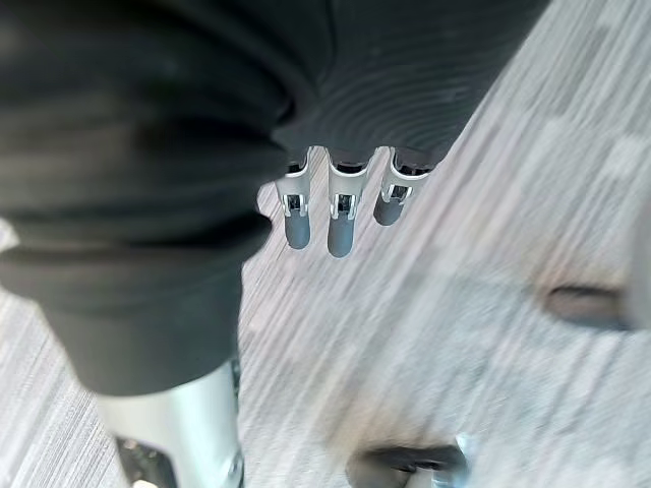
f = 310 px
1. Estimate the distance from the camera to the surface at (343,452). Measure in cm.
Roughly 52.3cm from the viewpoint.
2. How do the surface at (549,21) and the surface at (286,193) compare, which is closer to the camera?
It's the surface at (286,193).
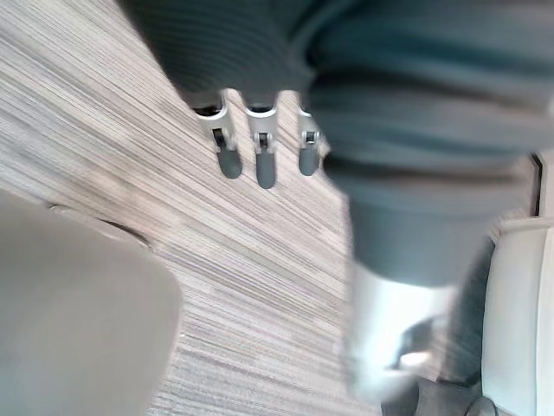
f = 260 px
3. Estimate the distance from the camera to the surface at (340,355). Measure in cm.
Roughly 71.1cm from the viewpoint.
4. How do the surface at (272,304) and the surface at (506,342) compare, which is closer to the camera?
It's the surface at (272,304).
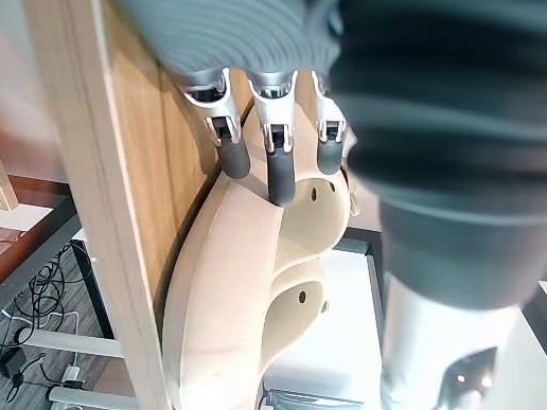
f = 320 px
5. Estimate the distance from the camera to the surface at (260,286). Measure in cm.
Roughly 12.1cm from the viewpoint.
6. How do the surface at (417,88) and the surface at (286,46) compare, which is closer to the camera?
It's the surface at (417,88).
